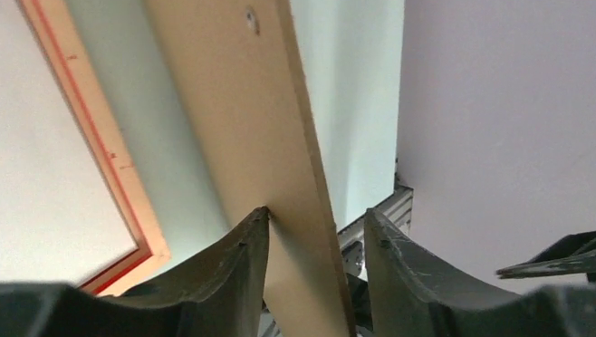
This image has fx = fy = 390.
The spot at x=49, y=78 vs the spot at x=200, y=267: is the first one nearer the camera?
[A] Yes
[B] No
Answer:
[B]
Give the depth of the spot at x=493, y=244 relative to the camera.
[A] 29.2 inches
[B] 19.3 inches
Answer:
[A]
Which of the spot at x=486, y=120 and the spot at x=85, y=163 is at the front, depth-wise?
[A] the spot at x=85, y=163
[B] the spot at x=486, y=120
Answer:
[A]
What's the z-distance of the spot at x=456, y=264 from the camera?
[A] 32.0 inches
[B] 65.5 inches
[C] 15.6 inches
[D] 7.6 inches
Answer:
[A]
